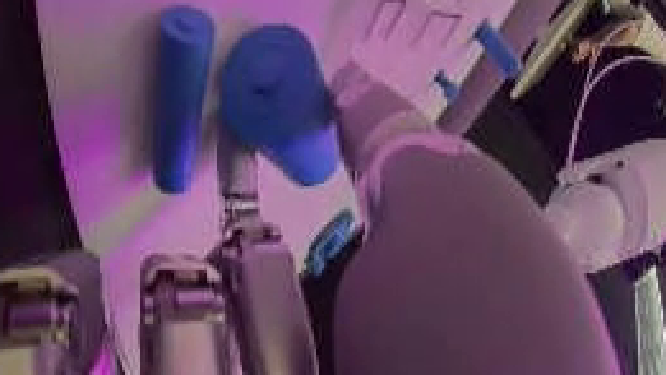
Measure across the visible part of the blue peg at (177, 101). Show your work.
True size ≈ 4.8 cm
Edges: (167, 192), (188, 7)
Size in pixels = √((188 − 167)² + (192 − 7)²) = 186 px
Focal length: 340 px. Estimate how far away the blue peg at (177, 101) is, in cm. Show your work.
Distance from the camera = focal length × true size / size in pixels = 340 × 4.8 / 186 = 8.8 cm
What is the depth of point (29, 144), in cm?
7.3
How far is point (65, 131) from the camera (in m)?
0.078
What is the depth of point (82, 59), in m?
0.070
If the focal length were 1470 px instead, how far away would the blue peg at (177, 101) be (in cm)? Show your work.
Distance from the camera = focal length × true size / size in pixels = 1470 × 4.8 / 186 = 37.9 cm
